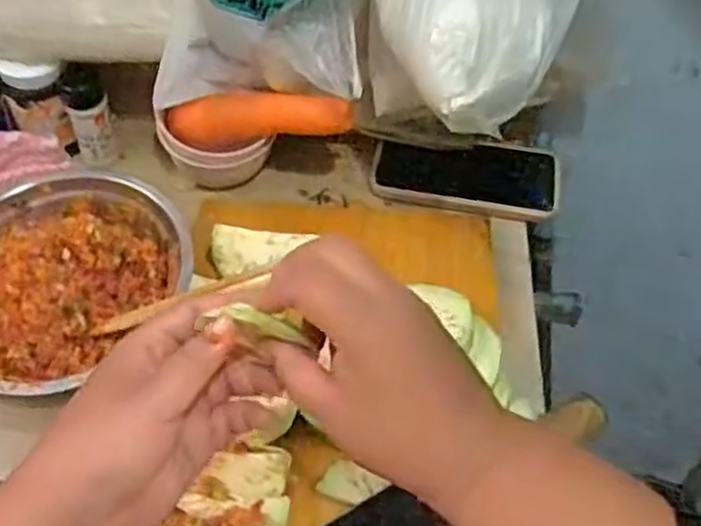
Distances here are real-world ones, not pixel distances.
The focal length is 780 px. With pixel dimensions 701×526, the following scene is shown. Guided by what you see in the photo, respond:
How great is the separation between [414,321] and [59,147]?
49.5cm

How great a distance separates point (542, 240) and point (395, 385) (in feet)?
1.761

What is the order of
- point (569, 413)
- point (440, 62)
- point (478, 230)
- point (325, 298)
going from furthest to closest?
point (478, 230) > point (569, 413) > point (440, 62) > point (325, 298)

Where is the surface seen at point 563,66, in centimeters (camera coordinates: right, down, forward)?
(17.9, -16.8, 66.8)

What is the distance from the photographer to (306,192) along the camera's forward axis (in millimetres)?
720

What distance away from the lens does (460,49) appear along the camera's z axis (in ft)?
1.657

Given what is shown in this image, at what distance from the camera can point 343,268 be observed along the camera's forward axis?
36.4cm

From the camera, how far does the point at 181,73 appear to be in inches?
25.28

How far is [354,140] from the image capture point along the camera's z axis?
0.768 m

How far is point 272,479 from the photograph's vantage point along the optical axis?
20.47 inches

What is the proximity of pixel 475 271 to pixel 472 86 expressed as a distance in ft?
0.603

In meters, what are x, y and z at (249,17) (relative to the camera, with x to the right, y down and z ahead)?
(-0.080, -0.196, 0.599)

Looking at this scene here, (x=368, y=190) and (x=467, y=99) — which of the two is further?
(x=368, y=190)

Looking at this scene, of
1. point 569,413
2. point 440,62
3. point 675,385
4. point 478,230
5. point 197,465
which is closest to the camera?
point 197,465

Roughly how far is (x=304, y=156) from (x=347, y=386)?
0.427 metres

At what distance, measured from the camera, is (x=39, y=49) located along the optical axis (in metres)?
0.619

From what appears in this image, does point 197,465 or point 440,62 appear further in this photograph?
point 440,62

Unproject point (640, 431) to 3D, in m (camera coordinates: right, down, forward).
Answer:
(0.373, 0.214, 1.097)

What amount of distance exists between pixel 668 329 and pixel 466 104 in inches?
24.13

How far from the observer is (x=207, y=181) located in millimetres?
728

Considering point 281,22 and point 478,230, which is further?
point 478,230

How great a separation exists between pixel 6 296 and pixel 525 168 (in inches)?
18.69

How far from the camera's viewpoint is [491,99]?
20.80 inches
